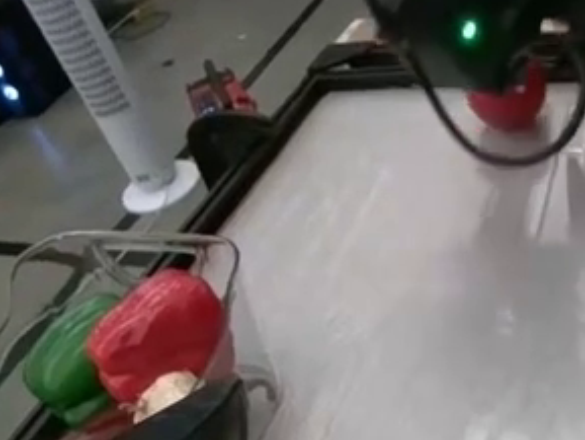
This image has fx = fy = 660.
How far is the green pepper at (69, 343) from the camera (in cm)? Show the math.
Actual size ≈ 6.5 cm
Endpoints: (57, 409), (76, 305)
Size in the image = sqrt((76 - 57)^2 + (409 - 305)^2) = 106 px
Depth = focal length * actual size / size in the image = 660 * 6.5 / 106 = 40.5 cm
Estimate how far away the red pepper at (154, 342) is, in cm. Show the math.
Actual size ≈ 7.9 cm
Endpoints: (102, 379), (218, 297)
Size in the image = sqrt((218 - 102)^2 + (379 - 297)^2) = 142 px
Depth = focal length * actual size / size in the image = 660 * 7.9 / 142 = 36.7 cm
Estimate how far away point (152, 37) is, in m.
3.878
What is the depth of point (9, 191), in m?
2.855
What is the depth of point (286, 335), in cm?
46.7
